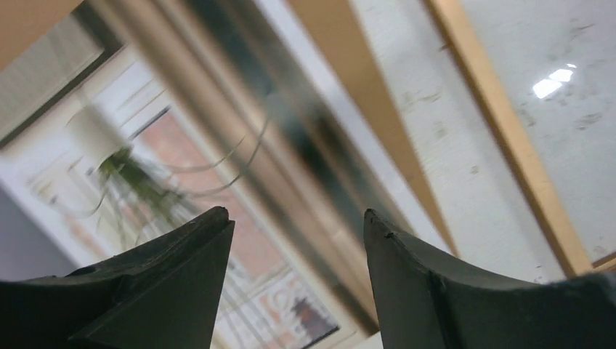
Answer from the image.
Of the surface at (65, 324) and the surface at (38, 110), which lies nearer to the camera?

surface at (65, 324)

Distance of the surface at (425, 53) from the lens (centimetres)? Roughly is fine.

26

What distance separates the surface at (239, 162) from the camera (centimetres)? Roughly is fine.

28

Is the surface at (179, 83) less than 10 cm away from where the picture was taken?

no

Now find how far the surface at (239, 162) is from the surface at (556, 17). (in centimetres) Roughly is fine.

29

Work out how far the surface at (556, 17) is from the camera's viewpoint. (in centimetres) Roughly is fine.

25

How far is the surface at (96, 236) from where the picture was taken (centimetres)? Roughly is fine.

30

